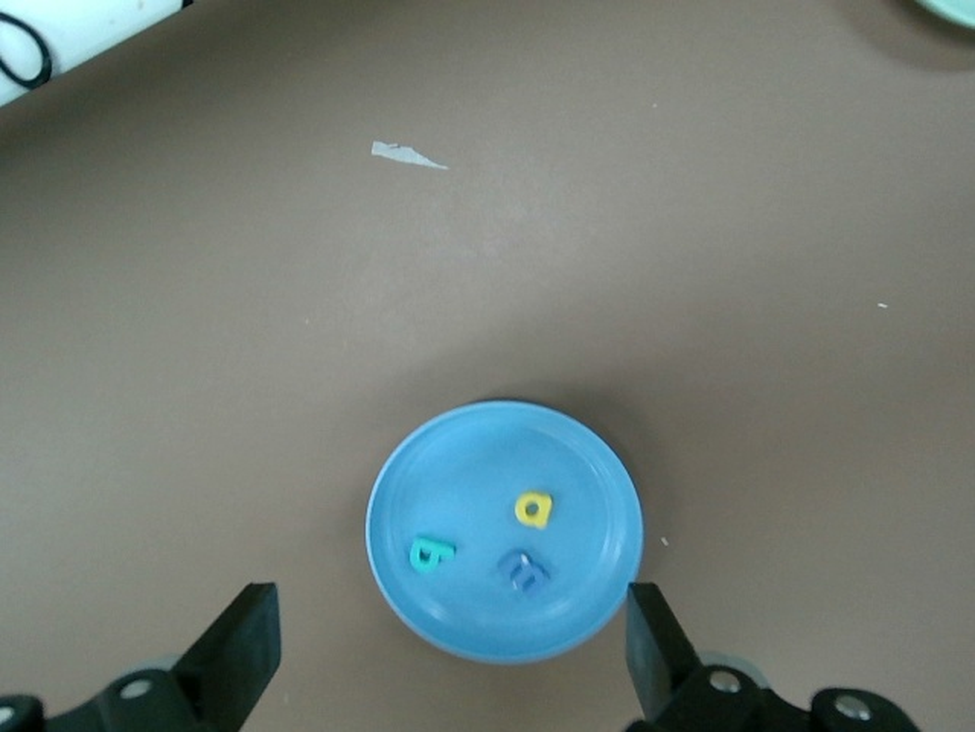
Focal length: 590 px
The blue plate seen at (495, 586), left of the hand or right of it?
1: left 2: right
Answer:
2
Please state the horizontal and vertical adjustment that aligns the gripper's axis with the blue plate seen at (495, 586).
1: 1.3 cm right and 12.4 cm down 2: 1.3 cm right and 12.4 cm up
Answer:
1
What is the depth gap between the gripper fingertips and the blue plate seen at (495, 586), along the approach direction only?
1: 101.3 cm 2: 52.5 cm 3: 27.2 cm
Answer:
3
